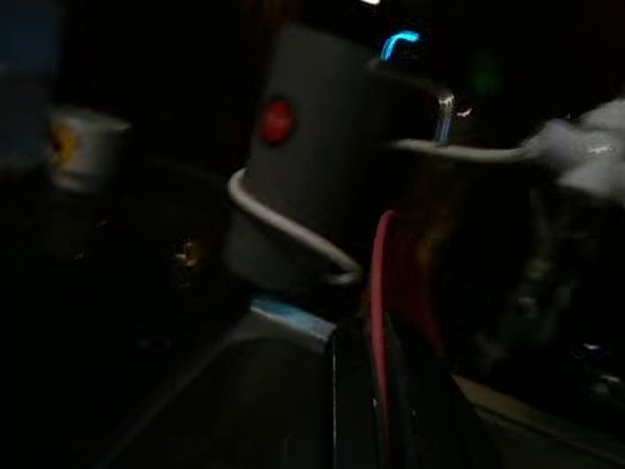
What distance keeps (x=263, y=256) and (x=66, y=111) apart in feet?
1.12

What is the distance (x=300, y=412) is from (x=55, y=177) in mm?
614

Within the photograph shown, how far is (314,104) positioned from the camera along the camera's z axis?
0.45 m

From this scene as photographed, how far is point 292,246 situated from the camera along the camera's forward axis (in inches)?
18.99

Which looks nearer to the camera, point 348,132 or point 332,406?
point 332,406

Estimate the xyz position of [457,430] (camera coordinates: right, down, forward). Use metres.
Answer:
(0.021, 0.029, 0.073)

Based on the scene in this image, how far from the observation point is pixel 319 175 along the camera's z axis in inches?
18.55

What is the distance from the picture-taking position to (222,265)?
0.57 meters

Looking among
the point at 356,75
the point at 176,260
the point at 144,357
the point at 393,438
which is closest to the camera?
the point at 393,438

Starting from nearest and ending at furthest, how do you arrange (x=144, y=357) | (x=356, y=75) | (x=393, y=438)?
(x=393, y=438)
(x=144, y=357)
(x=356, y=75)

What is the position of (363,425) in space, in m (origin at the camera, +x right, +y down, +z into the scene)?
(0.007, 0.028, 0.073)

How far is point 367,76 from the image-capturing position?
45.7cm

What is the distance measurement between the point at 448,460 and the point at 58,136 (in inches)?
24.54

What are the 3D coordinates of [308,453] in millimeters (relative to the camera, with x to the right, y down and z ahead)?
(-1, 30, 69)

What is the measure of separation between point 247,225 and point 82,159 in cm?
24.3

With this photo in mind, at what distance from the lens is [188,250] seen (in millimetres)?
574

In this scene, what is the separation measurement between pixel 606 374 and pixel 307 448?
0.55m

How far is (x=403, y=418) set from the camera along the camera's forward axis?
2.96 inches

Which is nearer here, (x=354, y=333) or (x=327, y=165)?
(x=354, y=333)

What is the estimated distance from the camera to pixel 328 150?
0.47 metres

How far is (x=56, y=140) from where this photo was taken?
1.942ft

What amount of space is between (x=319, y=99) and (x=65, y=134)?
1.061 ft
